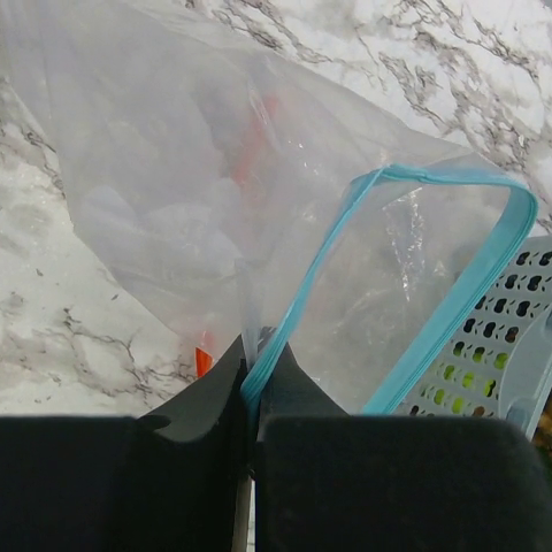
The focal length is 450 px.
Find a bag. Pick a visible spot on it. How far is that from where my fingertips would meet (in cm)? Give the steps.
Where the fingertips would meet: at (260, 338), depth ≈ 14.9 cm
Bag: at (251, 198), depth ≈ 37.6 cm
Forward = object depth − fingertip depth = 37.6 − 14.9 = 22.7 cm
Right of the fingertips ≈ -1.9 cm
Down from the fingertips ≈ -8.8 cm
Total distance = √(forward² + right² + down²) = √(22.7² + (-1.9)² + (-8.8)²) = 24.4 cm
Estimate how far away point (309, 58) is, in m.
0.391
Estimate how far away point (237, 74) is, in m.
0.365
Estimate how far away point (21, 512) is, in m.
0.029
